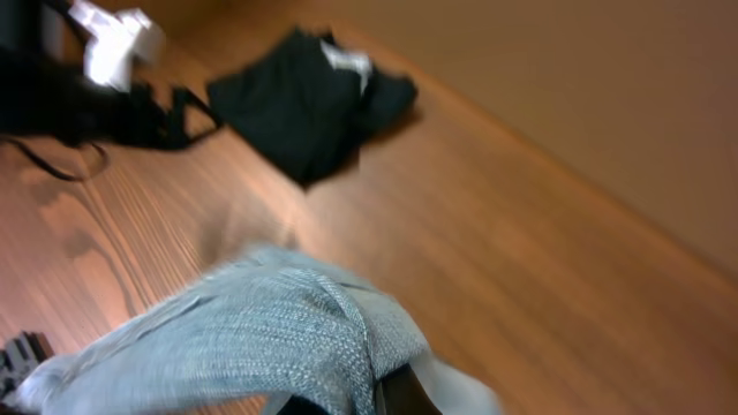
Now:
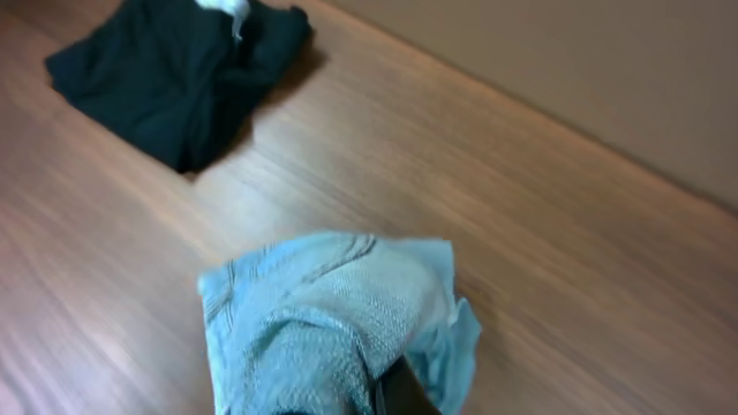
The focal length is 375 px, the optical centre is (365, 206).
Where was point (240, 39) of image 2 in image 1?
[363, 92]
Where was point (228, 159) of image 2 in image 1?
[337, 179]
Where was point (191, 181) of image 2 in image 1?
[305, 191]
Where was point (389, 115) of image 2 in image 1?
[468, 168]
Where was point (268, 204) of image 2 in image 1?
[365, 219]
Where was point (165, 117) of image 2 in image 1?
[298, 138]
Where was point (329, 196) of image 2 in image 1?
[415, 221]
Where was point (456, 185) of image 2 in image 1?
[518, 229]
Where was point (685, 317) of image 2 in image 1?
[701, 366]
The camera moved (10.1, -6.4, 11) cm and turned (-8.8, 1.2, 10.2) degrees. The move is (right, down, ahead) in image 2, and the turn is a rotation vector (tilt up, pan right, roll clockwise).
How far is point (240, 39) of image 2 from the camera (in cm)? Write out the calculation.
In image 1: (363, 92)
Lens distortion: small
With the camera's turn undone = (363, 92) rotated by (8.8, -1.2, -10.2) degrees = (328, 29)
Parallax in x = 328 - 240 = 88 px
Pixels from centre = 328 - 365 = -37 px
Depth = (focal length × move right - pixels from centre × move ahead) / parallax = (375 × 10.1 - (-37) × 11) / 88 = (3787.5 - (-407)) / 88 = 4194.5 / 88 = 47.7 cm
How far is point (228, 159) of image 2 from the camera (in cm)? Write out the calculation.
In image 1: (337, 179)
Lens distortion: small
With the camera's turn undone = (337, 179) rotated by (8.8, -1.2, -10.2) degrees = (319, 126)
Parallax in x = 319 - 228 = 91 px
Pixels from centre = 319 - 365 = -46 px
Depth = (focal length × move right - pixels from centre × move ahead) / parallax = (375 × 10.1 - (-46) × 11) / 91 = (3787.5 - (-506)) / 91 = 4293.5 / 91 = 47.2 cm
